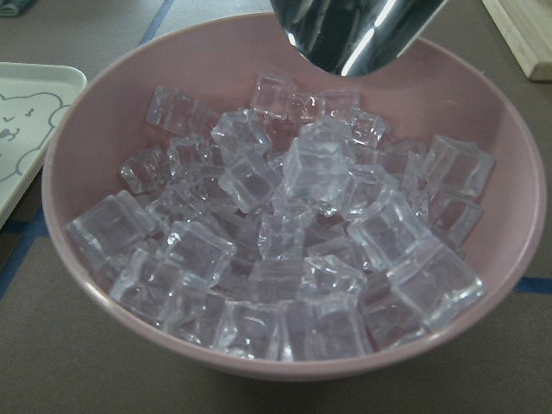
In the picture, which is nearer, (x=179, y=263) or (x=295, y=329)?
(x=295, y=329)

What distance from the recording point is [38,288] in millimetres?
230

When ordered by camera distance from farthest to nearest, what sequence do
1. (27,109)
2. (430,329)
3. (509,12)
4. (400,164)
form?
1. (509,12)
2. (27,109)
3. (400,164)
4. (430,329)

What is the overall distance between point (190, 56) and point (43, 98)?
0.615 feet

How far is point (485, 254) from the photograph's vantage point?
170mm

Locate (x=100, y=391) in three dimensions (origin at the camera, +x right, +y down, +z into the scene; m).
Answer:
(-0.086, 0.089, 0.196)

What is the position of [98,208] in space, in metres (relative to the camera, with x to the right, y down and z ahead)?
(-0.068, 0.000, 0.153)

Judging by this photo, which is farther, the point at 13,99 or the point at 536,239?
the point at 13,99

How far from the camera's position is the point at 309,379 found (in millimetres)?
113

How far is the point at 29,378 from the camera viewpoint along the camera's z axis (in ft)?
0.655

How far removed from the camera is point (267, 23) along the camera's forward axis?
220 mm

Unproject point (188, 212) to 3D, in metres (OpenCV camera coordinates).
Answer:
(-0.042, 0.002, 0.192)

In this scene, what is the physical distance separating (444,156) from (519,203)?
4.6 cm

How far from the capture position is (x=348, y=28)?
0.173 metres

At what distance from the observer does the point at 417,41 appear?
200 millimetres

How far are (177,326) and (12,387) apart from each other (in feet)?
0.403

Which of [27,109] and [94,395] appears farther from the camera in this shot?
[27,109]

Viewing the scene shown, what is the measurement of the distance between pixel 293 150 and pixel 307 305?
78mm

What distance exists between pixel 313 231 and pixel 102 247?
3.76 inches

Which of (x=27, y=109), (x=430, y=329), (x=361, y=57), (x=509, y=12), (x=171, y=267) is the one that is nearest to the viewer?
(x=430, y=329)

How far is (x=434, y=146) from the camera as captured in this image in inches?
8.11

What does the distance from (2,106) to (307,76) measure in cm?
26.0

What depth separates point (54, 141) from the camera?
165 mm
